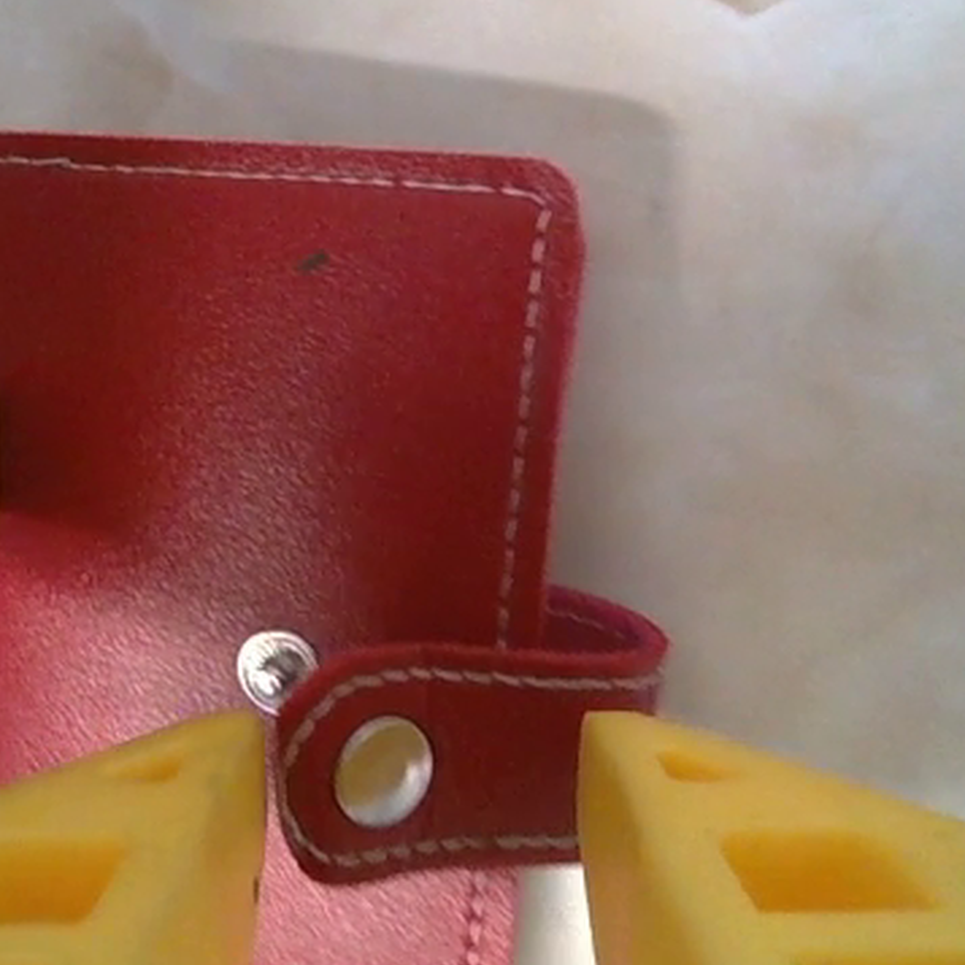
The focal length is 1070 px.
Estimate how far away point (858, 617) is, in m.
0.106
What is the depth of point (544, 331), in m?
0.097
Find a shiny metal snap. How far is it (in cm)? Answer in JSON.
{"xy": [382, 777], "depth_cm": 9.5}
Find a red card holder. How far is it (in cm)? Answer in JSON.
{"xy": [274, 363], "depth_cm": 10.2}
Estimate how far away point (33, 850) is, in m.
0.070
